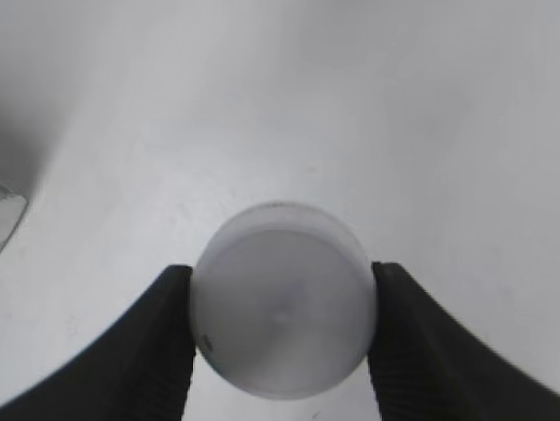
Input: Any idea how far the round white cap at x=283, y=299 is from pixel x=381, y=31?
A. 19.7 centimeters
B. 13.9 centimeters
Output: A.
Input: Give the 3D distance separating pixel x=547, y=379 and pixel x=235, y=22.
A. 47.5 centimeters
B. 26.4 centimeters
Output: B.
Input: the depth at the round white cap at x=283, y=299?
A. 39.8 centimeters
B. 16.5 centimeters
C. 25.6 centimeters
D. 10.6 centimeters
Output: D.
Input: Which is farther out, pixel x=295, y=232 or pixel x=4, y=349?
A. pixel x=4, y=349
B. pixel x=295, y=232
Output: A.
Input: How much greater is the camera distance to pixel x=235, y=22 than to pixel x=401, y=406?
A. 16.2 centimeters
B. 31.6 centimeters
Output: A.
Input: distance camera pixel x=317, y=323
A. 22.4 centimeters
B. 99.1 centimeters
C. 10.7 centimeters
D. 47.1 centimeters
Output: C.
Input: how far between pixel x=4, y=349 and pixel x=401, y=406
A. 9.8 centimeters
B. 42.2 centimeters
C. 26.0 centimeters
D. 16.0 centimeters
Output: C.
